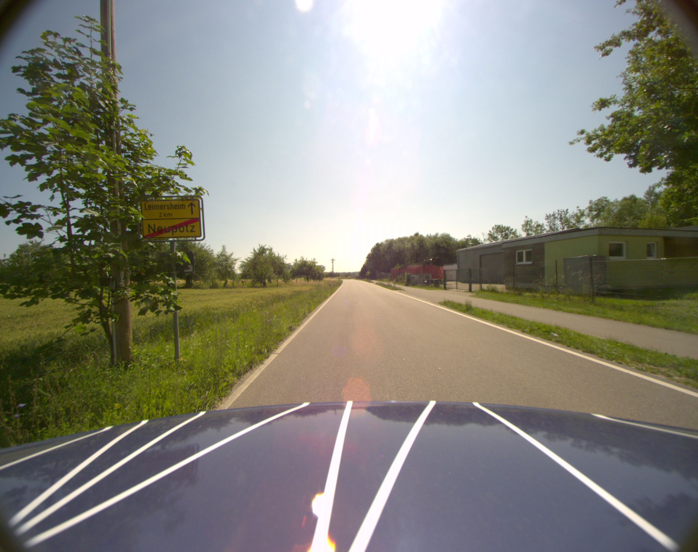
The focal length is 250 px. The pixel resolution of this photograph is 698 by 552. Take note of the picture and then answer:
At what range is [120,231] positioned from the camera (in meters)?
3.11

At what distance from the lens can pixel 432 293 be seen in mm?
20664

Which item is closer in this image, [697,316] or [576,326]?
[576,326]

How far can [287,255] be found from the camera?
152ft

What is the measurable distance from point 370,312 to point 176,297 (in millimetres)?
13653

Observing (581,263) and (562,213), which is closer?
(581,263)

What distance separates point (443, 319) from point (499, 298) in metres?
7.86

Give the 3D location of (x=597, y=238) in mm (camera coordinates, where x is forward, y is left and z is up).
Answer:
(14320, -14460, 2356)

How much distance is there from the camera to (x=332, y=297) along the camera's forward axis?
19.2 m

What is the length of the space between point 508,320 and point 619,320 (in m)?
3.24

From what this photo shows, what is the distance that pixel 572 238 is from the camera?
612 inches

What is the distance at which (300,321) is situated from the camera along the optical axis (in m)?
8.82

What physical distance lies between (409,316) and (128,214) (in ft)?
28.5

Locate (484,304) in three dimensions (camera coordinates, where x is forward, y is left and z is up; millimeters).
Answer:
(12433, -6798, -1329)

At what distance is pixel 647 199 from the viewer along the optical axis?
3998 cm

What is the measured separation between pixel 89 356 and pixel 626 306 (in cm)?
1665

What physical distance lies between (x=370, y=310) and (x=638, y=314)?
31.0 feet

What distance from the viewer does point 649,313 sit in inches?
316

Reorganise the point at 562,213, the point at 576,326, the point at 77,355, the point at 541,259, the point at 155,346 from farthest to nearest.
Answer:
the point at 562,213 > the point at 541,259 > the point at 576,326 > the point at 155,346 > the point at 77,355

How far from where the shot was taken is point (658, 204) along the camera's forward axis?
921cm

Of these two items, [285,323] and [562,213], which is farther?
[562,213]

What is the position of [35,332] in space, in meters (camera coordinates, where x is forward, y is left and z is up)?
(7.38, 9.48, -1.60)

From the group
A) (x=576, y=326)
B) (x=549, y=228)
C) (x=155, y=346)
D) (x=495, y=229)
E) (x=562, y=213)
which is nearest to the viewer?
(x=155, y=346)
